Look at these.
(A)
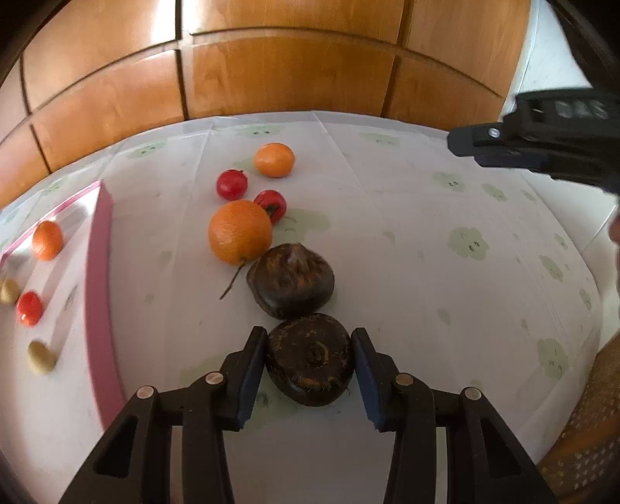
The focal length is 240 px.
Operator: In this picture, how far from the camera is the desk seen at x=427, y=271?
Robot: Around 168 mm.
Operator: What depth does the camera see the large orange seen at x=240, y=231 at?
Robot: Around 131 mm.
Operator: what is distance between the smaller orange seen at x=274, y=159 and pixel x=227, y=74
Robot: Around 260 mm.
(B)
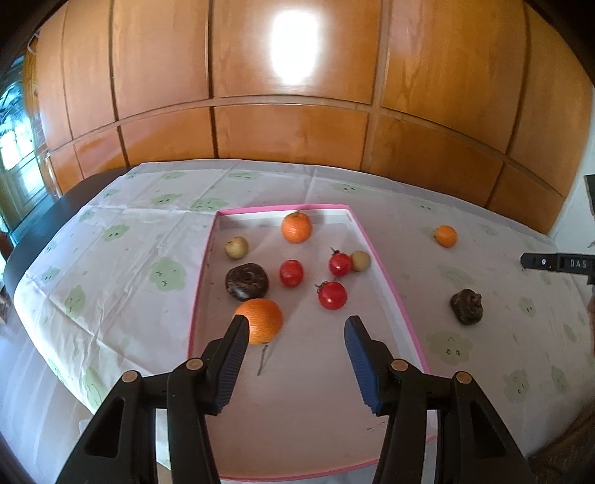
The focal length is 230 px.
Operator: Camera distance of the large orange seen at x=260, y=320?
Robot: Around 171 mm.
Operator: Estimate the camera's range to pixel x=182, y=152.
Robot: Around 536 mm.
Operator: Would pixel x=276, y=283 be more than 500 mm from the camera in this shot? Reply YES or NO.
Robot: NO.
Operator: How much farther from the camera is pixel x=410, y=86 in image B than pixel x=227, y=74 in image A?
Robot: 54 mm.
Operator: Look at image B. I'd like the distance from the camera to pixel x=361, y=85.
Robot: Around 361 mm.
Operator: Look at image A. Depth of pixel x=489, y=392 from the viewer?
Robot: Around 112 mm.
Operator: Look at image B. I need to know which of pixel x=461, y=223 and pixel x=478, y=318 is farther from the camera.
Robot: Pixel x=461, y=223.
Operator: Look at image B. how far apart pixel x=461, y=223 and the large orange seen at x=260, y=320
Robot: Around 439 mm.
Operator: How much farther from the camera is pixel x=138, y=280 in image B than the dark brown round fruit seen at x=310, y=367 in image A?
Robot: 144 mm.
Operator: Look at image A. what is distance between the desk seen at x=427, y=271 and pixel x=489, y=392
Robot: Around 105 mm.
